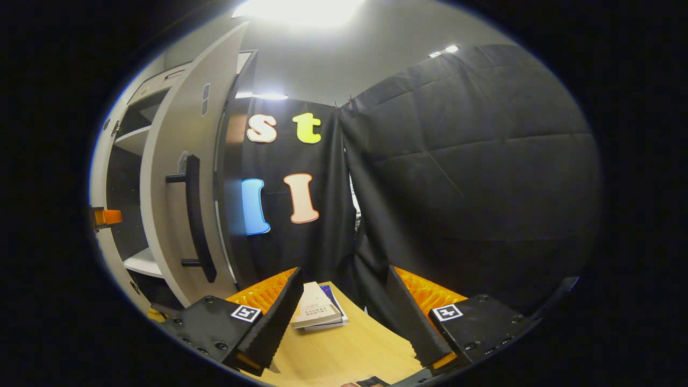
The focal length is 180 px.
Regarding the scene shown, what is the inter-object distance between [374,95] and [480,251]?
104.5cm

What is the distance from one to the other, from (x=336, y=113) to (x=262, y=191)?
897 millimetres

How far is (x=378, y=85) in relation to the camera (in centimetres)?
82.4

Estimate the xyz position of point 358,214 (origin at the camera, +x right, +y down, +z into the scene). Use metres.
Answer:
(0.084, 0.124, 1.093)

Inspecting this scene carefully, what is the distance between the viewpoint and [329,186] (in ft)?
3.497

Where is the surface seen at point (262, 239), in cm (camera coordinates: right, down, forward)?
(-42.8, 24.3, 78.3)

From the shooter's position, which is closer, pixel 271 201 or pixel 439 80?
pixel 439 80

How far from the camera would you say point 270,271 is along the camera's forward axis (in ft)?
2.575

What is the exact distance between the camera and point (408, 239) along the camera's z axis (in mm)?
725

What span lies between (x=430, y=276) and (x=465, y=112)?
765mm

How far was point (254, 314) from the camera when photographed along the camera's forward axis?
5.9cm

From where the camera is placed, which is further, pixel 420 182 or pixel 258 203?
pixel 258 203

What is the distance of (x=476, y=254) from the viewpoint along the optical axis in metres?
0.453

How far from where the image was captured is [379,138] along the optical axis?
838 mm

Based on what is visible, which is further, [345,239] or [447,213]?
[345,239]

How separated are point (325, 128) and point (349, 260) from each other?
1.045 metres

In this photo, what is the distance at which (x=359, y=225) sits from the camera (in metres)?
1.085
